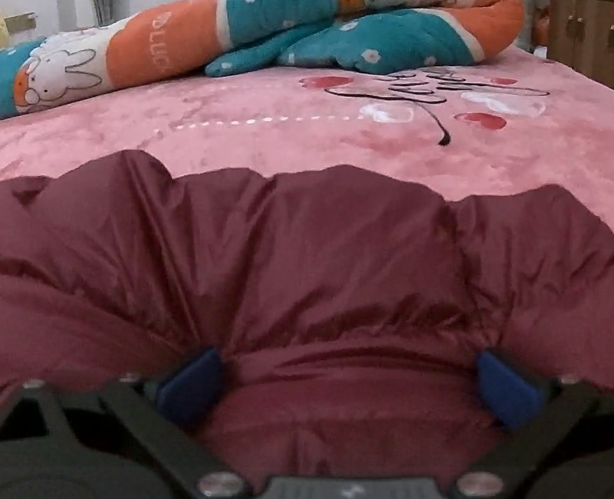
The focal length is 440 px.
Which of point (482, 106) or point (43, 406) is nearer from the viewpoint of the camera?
point (43, 406)

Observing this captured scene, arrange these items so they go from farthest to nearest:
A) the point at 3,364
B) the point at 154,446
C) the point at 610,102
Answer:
the point at 610,102
the point at 3,364
the point at 154,446

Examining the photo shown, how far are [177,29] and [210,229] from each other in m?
0.674

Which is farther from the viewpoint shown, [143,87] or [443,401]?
[143,87]

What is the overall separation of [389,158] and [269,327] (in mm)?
229

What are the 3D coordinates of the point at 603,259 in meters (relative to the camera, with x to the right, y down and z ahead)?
(0.098, 0.003, 0.122)

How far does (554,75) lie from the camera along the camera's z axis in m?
0.582

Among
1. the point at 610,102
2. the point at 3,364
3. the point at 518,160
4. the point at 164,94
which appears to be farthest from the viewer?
the point at 164,94

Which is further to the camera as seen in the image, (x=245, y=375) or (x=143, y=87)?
(x=143, y=87)

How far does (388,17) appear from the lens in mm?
629

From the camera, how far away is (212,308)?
0.436ft

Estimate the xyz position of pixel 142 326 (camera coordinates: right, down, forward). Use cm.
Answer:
(-5.2, 2.4, 12.9)

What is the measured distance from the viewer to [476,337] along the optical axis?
0.126 m

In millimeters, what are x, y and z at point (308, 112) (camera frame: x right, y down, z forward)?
(-1, -141, 437)

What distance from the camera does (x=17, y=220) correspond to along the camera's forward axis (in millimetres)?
132

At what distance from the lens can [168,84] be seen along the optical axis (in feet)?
2.276

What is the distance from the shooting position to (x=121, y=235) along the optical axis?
0.467ft

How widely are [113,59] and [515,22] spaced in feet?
2.333

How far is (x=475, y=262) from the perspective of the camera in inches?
5.50

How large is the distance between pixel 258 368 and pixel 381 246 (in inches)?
2.08

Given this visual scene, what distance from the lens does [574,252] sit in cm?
12.8

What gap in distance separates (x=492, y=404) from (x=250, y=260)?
84 millimetres

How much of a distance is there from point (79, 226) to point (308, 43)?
627 millimetres
